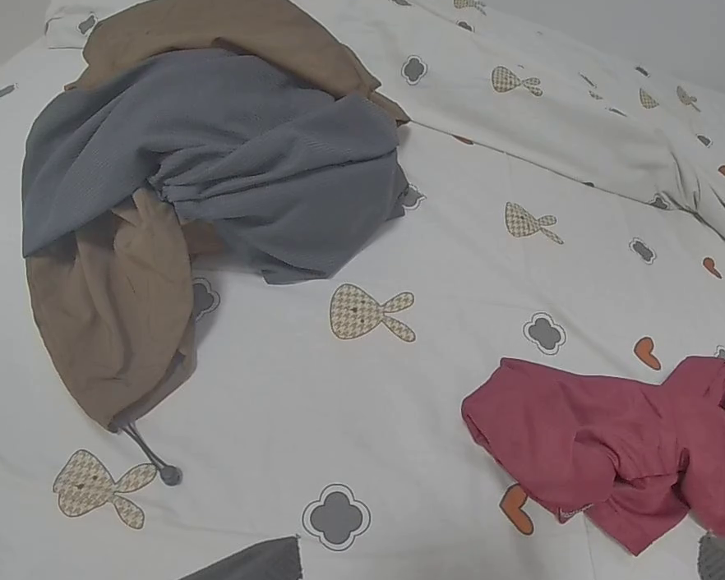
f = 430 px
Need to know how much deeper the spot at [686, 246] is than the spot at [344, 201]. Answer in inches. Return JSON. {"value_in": 5.7}
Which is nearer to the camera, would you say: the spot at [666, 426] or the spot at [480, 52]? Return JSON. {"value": "spot at [666, 426]"}
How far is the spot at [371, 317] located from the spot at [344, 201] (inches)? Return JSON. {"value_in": 4.2}
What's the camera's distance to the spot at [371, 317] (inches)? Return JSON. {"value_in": 15.7}
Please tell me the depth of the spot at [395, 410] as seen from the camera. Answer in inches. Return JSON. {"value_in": 13.6}
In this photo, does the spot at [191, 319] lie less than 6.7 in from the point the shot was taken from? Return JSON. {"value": false}
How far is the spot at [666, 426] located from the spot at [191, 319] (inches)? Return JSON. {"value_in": 16.2}
